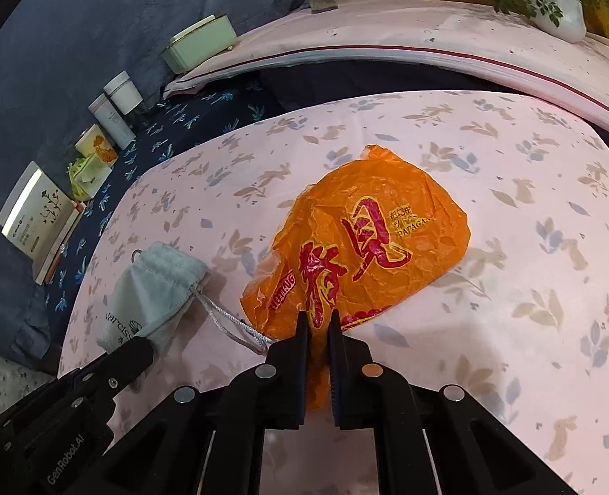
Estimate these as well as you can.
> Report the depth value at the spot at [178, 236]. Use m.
0.221
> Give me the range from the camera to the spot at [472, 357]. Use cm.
9.7
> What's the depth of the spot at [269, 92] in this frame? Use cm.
56.6
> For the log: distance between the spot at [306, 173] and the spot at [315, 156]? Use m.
0.020
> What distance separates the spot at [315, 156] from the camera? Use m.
0.208
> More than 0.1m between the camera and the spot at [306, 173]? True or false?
True.
